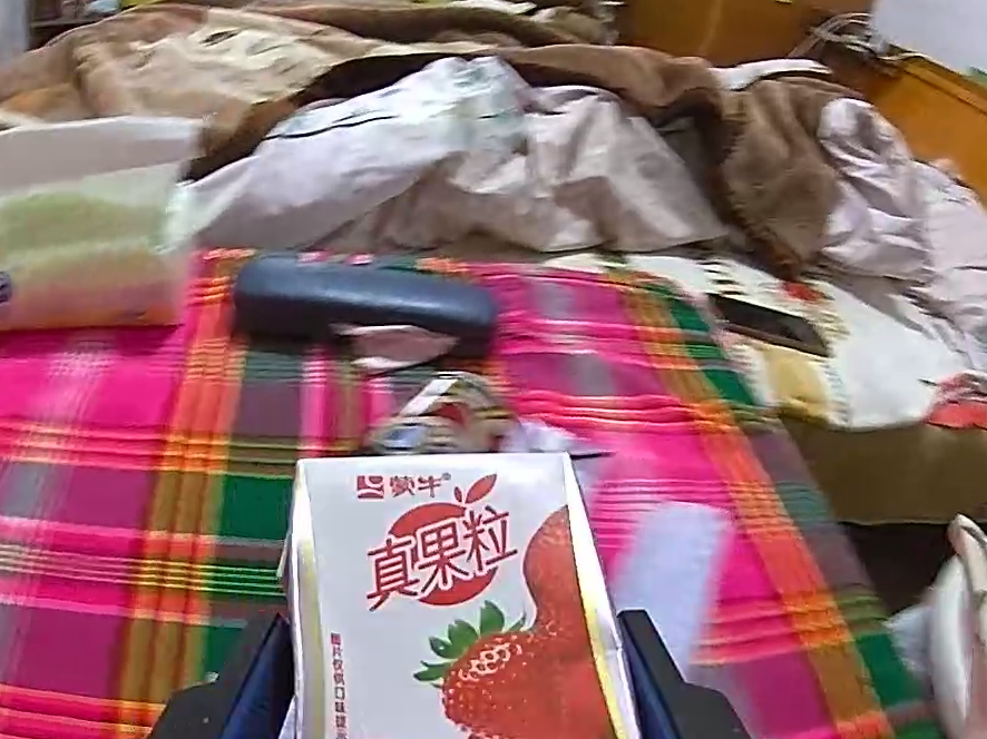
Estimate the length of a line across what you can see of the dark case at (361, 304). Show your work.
Real size ≈ 13.7 cm
Endpoints: (232, 292), (496, 318)
Size in the image = √((496 − 232)² + (318 − 292)²) = 265 px
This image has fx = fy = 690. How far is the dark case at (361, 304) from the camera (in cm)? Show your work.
Depth = focal length × real size / size in the image = 690 × 13.7 / 265 = 35.7 cm
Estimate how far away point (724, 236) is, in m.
0.836
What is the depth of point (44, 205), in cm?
30.1
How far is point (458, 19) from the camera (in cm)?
123.3
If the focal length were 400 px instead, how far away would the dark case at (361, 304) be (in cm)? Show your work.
Depth = focal length × real size / size in the image = 400 × 13.7 / 265 = 20.7 cm
